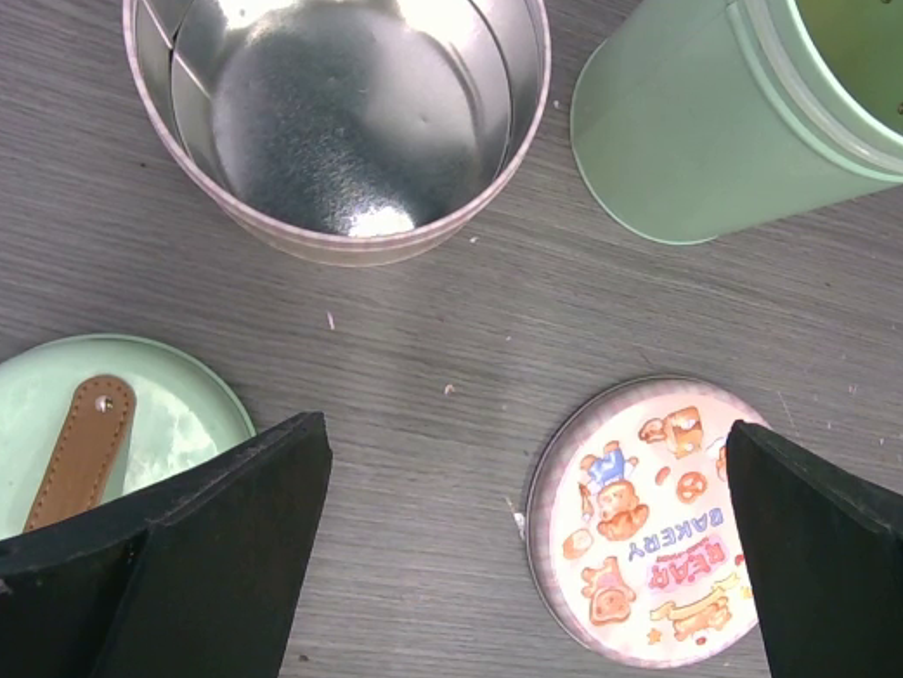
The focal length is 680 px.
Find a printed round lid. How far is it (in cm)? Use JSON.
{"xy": [633, 540], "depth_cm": 30.3}
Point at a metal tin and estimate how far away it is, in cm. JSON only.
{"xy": [345, 85], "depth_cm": 27.8}
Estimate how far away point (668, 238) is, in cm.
31.2
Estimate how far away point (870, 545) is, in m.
0.086
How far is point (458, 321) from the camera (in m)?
0.294
